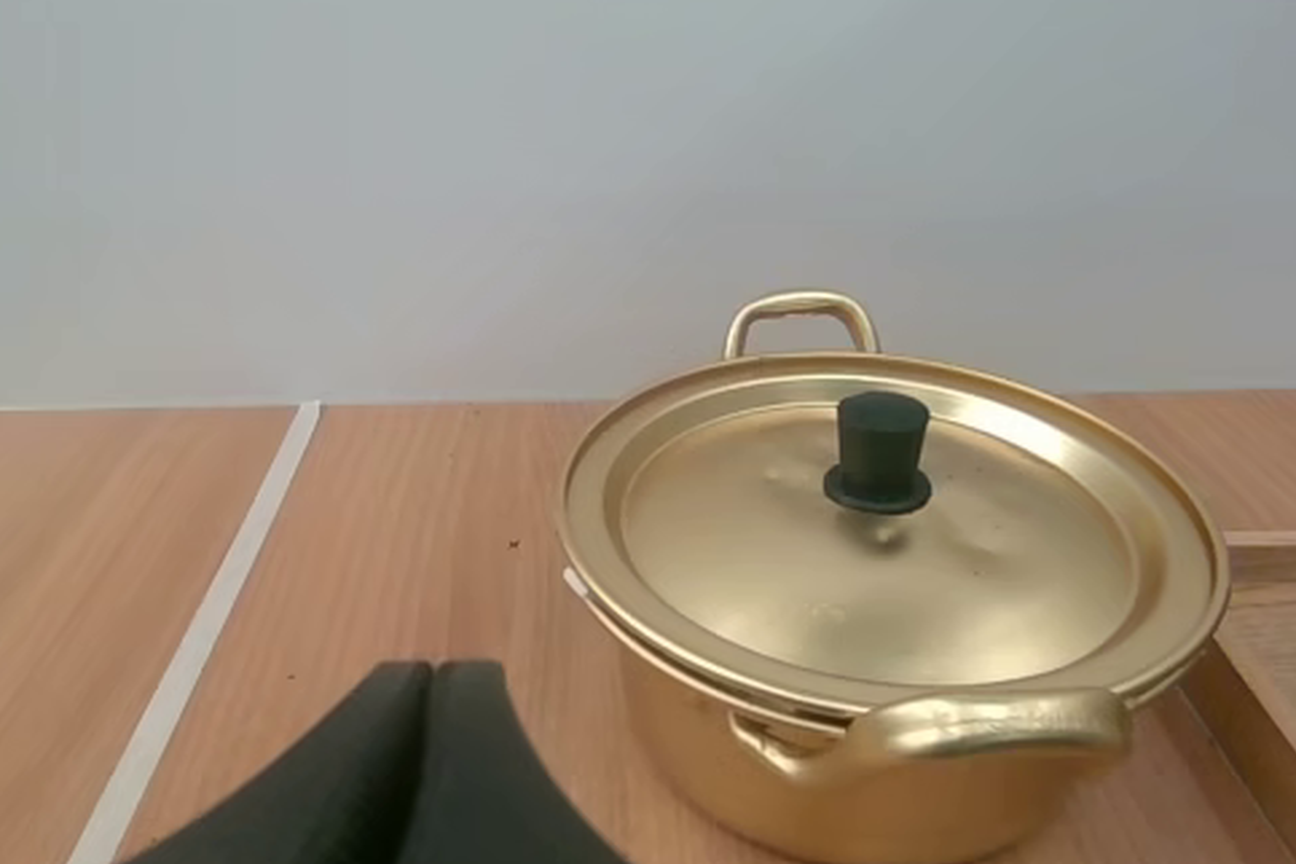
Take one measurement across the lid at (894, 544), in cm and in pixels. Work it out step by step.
Actual size ≈ 16.8 cm
Endpoints: (613, 411), (1173, 677)
Size in the image = √((1173 − 613)² + (677 − 411)²) = 620 px
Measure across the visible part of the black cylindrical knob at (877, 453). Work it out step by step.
Actual size ≈ 3.2 cm
Endpoints: (877, 393), (877, 513)
Size in the image = 513 − 393 = 120 px
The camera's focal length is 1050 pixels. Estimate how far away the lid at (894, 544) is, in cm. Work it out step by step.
Distance = focal length × actual size ÷ size in the image = 1050 × 16.8 ÷ 620 = 28.5 cm
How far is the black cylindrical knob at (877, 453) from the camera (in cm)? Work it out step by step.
Distance = focal length × actual size ÷ size in the image = 1050 × 3.2 ÷ 120 = 28.0 cm
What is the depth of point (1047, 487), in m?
0.29
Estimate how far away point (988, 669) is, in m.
0.23
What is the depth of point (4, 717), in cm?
32.6
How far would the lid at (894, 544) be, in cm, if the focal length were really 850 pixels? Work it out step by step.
Distance = focal length × actual size ÷ size in the image = 850 × 16.8 ÷ 620 = 23.0 cm
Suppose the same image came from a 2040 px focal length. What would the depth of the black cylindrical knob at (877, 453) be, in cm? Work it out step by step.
Distance = focal length × actual size ÷ size in the image = 2040 × 3.2 ÷ 120 = 54.4 cm
